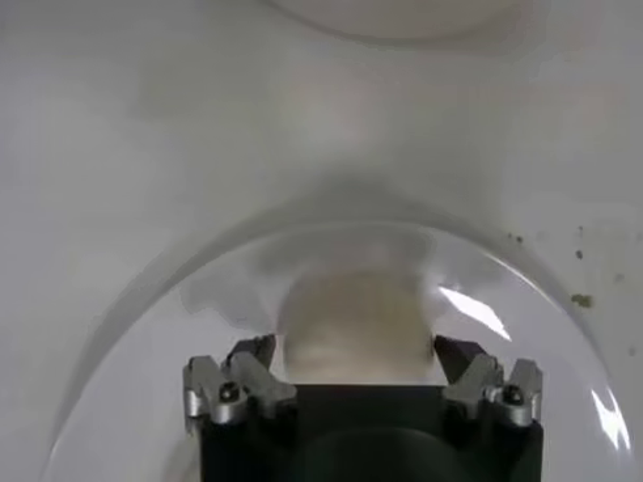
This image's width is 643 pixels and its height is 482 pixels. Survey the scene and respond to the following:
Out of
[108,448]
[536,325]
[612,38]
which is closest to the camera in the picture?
[108,448]

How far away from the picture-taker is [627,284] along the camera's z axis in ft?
0.917

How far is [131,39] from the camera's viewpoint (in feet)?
0.834

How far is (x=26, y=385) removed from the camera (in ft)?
0.742

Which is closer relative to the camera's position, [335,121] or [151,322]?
[151,322]

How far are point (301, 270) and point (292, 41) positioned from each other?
0.144 metres

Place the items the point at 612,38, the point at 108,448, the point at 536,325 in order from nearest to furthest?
the point at 108,448 < the point at 536,325 < the point at 612,38

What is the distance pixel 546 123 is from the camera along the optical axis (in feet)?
0.932

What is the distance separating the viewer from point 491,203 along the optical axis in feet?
0.895

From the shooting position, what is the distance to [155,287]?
24.0 centimetres

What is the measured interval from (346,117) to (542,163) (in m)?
0.135

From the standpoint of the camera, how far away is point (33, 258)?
0.767 ft

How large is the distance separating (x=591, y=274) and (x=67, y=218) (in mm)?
322

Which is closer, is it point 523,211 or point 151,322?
point 151,322

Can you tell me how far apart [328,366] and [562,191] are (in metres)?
0.192

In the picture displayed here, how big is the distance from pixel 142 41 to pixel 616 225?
325mm

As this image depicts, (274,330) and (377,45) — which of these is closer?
(274,330)

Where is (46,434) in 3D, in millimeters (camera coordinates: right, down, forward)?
(-142, 100, 225)

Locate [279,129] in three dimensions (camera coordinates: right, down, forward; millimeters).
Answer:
(-25, -67, 260)

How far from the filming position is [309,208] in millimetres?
257

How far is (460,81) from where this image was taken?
0.279 meters

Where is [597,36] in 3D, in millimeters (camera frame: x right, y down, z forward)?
(197, -146, 297)

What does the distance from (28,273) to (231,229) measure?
109 millimetres
